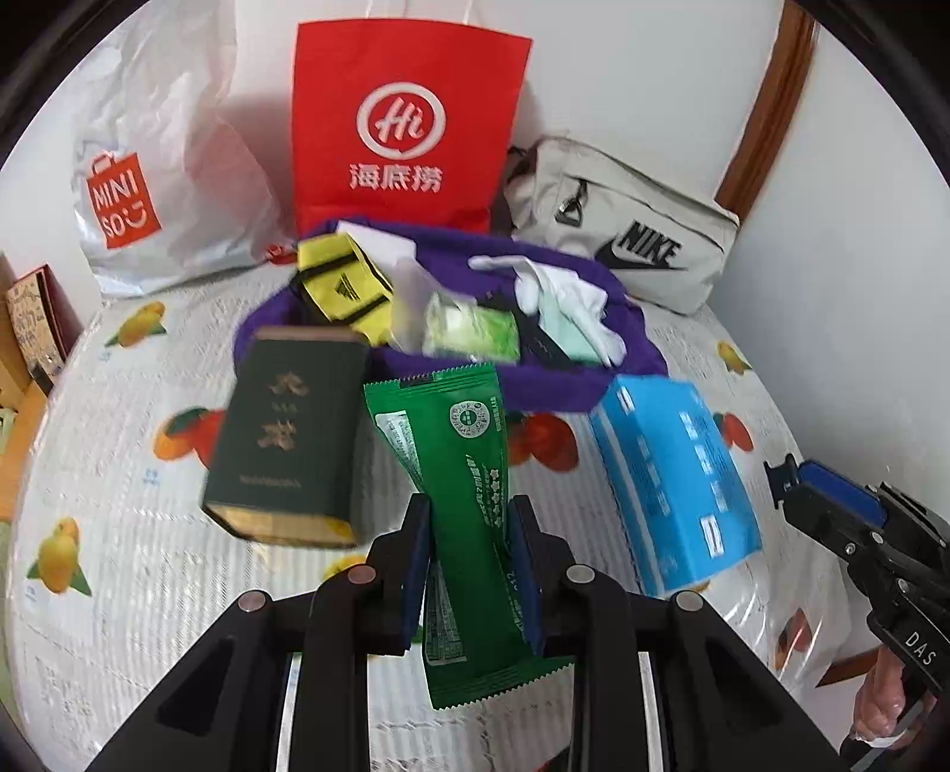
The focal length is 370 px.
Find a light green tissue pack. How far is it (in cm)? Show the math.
Pixel: (475, 330)
Edge pixels: (425, 323), (518, 335)
Span in pixels = √((518 - 425)² + (335 - 323)²) = 94 px
Physical span ≈ 7.7 cm
Distance = focal length · physical span / span in pixels = 370 · 7.7 / 94 = 30.3 cm
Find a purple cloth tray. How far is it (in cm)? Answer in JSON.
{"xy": [535, 386], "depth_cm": 26.8}
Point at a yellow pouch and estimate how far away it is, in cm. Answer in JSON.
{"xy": [345, 291], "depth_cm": 26.7}
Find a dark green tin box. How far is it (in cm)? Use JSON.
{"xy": [285, 440], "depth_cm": 16.2}
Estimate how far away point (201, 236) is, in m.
0.25
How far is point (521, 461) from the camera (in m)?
0.26
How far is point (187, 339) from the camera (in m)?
0.26
